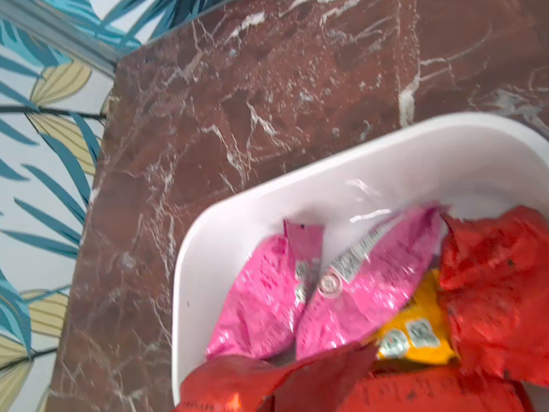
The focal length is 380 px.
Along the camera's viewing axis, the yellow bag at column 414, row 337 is 19cm out.
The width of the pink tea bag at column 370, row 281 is 4cm.
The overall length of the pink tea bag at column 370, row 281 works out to 11cm.
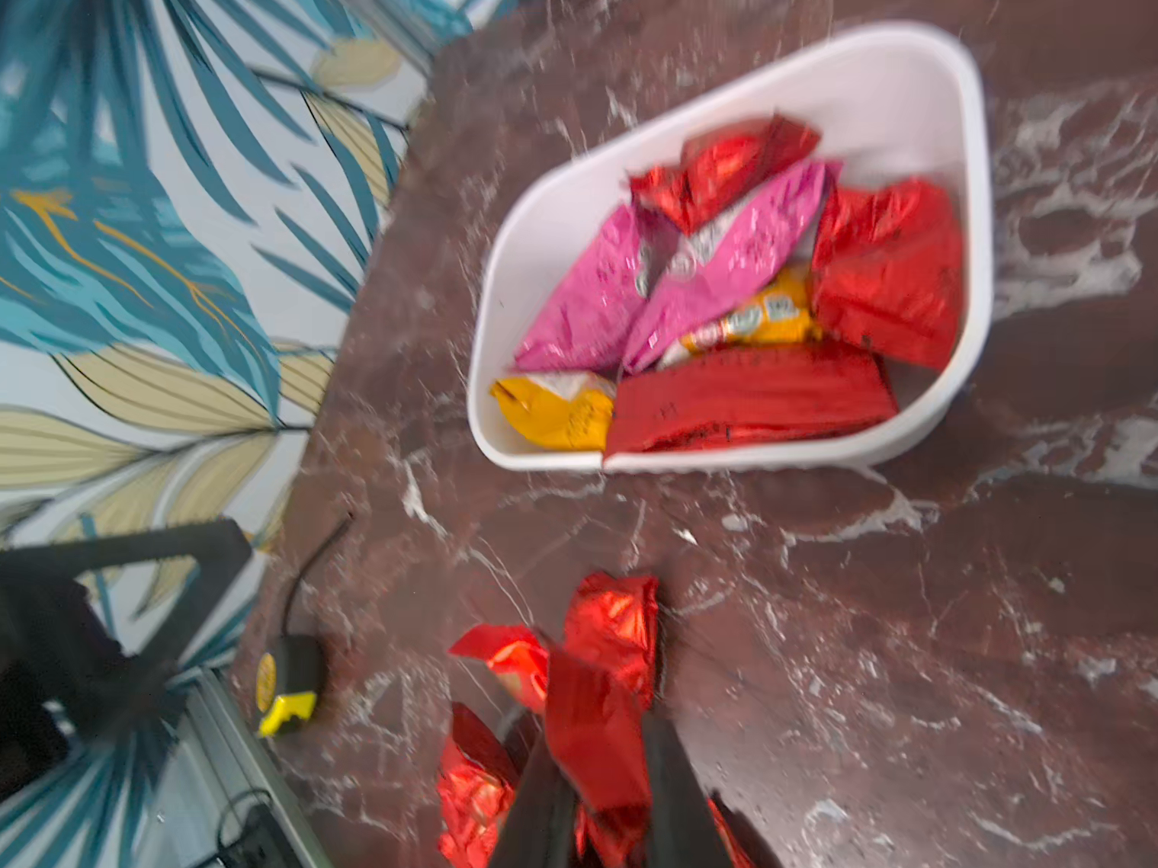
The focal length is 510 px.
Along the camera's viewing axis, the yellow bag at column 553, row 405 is 28cm out.
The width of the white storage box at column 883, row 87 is 17cm.
